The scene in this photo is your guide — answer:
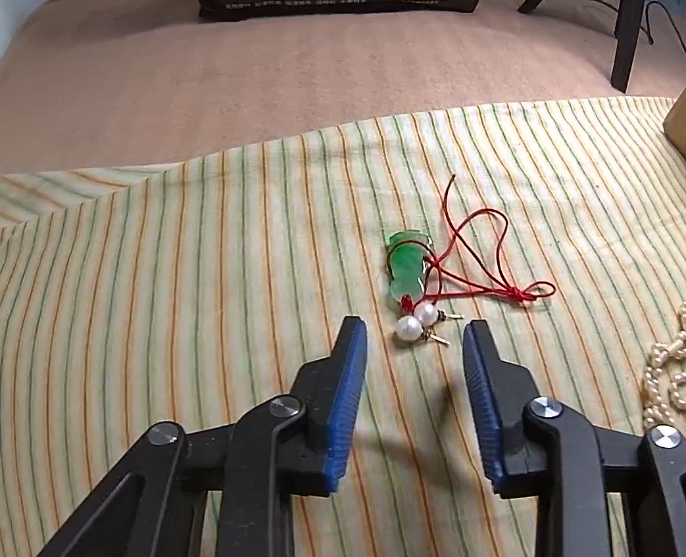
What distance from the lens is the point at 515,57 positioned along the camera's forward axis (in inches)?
9.12

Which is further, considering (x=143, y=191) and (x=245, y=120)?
(x=245, y=120)

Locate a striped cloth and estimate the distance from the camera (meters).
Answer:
(147, 312), 0.136 meters

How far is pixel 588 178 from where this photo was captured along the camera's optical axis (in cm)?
17.1

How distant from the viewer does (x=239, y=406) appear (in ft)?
0.400

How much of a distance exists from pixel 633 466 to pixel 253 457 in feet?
0.239

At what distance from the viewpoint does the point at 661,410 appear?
11.3cm

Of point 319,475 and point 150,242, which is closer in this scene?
point 319,475

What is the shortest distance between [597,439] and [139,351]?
0.136 metres

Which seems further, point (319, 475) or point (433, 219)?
point (433, 219)

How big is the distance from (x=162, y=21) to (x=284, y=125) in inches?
7.19

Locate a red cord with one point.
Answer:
[477,266]

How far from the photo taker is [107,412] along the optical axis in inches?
4.61

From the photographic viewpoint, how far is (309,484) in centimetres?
7.0

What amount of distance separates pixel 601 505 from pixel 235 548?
2.24 inches

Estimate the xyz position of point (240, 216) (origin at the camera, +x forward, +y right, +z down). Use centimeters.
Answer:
(15.6, -4.1, -2.3)

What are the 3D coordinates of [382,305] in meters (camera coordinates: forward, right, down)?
(0.140, 0.014, 0.009)

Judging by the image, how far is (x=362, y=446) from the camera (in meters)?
0.117

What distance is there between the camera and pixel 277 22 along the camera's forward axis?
24.7 centimetres

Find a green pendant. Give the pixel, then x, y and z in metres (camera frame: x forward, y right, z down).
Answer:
[408, 266], at (0.146, 0.024, -0.004)
